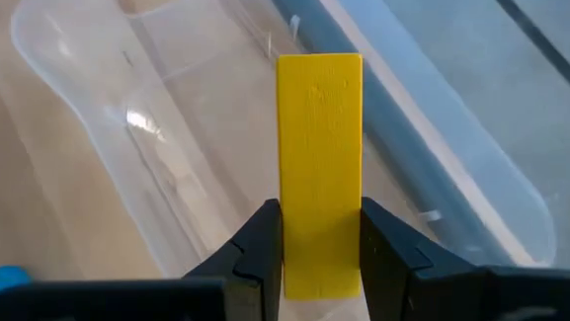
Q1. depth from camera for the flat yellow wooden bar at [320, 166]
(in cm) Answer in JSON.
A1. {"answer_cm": 9.1}

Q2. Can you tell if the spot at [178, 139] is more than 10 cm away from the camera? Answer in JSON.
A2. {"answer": true}

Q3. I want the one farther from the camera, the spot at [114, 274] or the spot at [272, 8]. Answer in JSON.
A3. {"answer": "spot at [272, 8]"}

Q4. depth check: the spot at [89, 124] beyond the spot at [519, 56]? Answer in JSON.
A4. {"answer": false}

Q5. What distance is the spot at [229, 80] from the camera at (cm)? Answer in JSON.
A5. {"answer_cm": 21.1}

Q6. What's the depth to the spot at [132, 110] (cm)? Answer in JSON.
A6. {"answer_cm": 20.0}

